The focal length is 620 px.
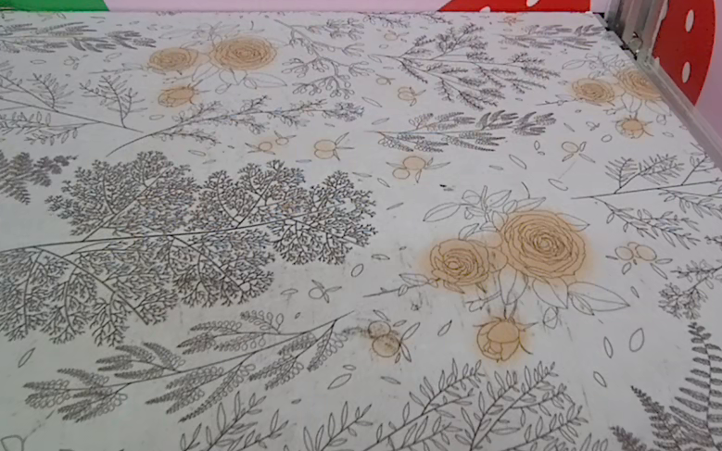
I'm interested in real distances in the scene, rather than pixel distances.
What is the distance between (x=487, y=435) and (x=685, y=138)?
0.745ft

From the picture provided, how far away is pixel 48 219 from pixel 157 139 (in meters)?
0.065

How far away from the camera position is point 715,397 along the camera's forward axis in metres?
0.229

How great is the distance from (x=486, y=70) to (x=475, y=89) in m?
0.024

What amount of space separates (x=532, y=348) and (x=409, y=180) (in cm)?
10.5

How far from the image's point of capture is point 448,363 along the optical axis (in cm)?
24.1

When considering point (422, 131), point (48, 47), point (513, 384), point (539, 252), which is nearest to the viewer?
point (513, 384)

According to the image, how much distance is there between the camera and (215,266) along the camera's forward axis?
0.901ft

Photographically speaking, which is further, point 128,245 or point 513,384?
point 128,245

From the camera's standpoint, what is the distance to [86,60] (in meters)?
0.387

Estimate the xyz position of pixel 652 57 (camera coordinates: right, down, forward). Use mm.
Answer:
(230, -123, 457)

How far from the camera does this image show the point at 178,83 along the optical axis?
1.221 feet

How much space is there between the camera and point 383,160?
0.326 meters

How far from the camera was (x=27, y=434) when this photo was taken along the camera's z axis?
224 millimetres

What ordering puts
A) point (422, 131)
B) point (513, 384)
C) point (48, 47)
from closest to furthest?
1. point (513, 384)
2. point (422, 131)
3. point (48, 47)

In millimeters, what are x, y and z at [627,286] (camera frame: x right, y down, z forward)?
(119, 25, 268)

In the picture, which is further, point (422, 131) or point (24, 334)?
point (422, 131)

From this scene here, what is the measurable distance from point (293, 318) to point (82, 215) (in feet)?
0.363

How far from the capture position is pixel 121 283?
0.268 m

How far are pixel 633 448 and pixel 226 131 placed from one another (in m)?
0.239

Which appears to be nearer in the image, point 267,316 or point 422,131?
point 267,316

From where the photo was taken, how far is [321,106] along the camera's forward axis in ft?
1.179

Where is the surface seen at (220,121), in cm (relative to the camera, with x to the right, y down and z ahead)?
(-7.5, -5.4, 34.7)
